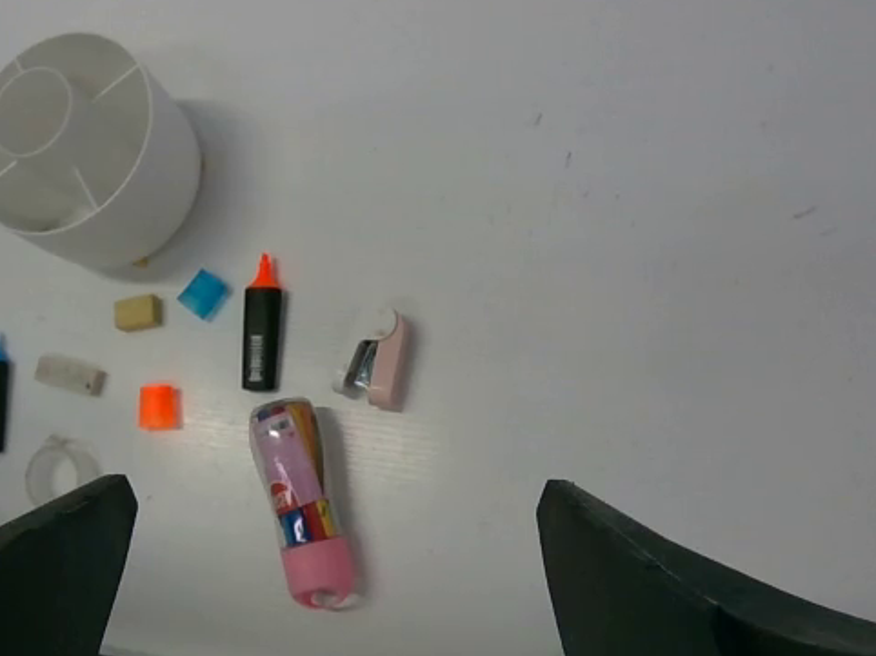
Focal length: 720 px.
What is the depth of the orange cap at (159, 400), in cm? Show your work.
Real size ≈ 3.3 cm
Edges: (159, 384), (159, 429)
Size in pixels = 429 - 384 = 45 px
Distance from the camera = focal length × real size / size in pixels = 720 × 3.3 / 45 = 52.8 cm
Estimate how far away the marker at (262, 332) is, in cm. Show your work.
Real size ≈ 9.8 cm
Edges: (260, 389), (265, 255)
Size in pixels = √((265 - 260)² + (389 - 255)²) = 134 px
Distance from the camera = focal length × real size / size in pixels = 720 × 9.8 / 134 = 52.7 cm
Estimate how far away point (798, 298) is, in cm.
42.9
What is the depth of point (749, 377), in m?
0.430
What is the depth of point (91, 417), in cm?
54.2
